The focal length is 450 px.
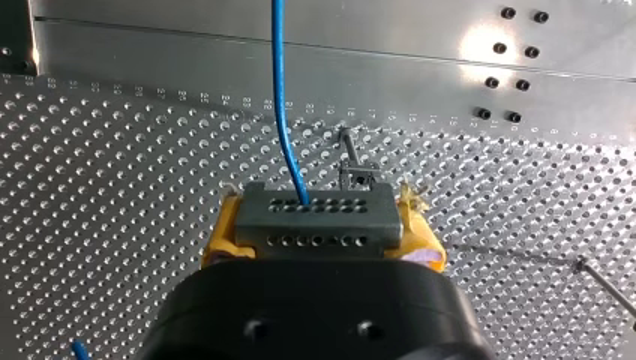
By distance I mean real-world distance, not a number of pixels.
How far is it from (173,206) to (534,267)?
41.6cm

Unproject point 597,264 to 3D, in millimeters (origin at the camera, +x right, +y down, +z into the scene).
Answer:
(321, 83, 524)

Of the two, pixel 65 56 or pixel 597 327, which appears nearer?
pixel 65 56

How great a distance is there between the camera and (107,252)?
0.512 meters

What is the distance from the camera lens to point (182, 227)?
1.646 ft

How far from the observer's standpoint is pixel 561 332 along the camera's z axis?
560 millimetres

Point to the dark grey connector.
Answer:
(315, 201)

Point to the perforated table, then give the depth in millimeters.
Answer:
[113,164], 474 millimeters

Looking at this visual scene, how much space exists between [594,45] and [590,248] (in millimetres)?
224

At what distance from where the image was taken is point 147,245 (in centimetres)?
51.3

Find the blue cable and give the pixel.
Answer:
(279,96)

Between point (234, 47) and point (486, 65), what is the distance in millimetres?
244

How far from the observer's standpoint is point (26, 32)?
0.422 metres

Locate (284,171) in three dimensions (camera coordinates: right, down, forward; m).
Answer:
(-0.038, -0.022, 0.482)

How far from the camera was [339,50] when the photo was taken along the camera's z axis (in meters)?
0.434

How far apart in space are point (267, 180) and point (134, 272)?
0.193 metres

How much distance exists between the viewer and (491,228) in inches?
19.92

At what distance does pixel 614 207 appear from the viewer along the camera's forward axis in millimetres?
496
